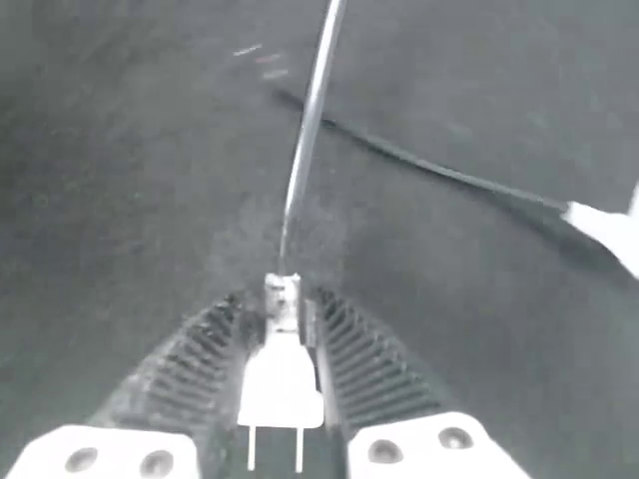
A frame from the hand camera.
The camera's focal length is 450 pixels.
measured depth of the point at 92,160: 164 millimetres
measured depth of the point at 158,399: 86 millimetres
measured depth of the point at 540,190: 188 millimetres
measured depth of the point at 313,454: 167 millimetres
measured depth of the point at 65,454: 71 millimetres
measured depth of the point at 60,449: 72 millimetres
